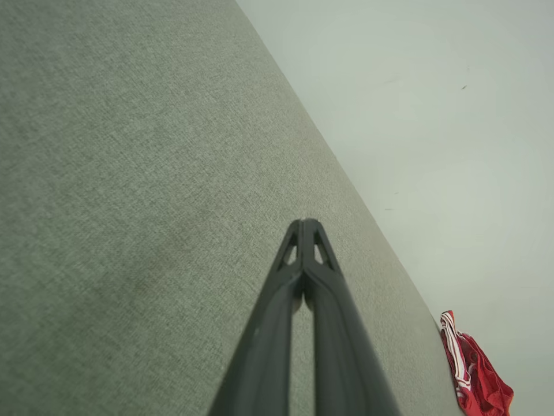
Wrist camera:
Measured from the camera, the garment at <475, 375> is 19 in away.
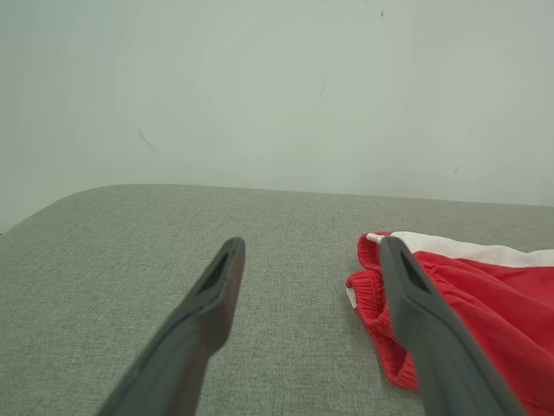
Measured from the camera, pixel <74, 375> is 8 in away.
